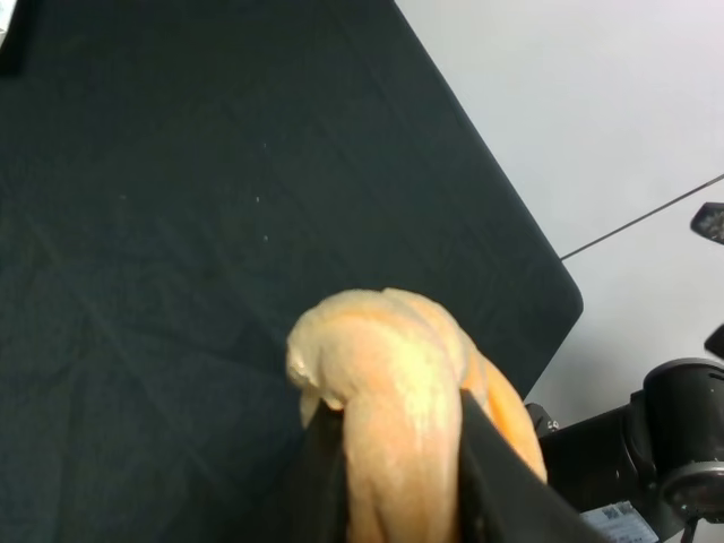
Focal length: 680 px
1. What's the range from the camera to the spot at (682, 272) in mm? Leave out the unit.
776
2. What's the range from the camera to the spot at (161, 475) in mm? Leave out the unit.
356
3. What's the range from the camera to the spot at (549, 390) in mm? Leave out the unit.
936
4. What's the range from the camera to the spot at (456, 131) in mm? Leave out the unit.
739
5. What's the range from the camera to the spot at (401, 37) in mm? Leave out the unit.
733
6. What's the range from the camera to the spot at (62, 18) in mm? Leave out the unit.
428
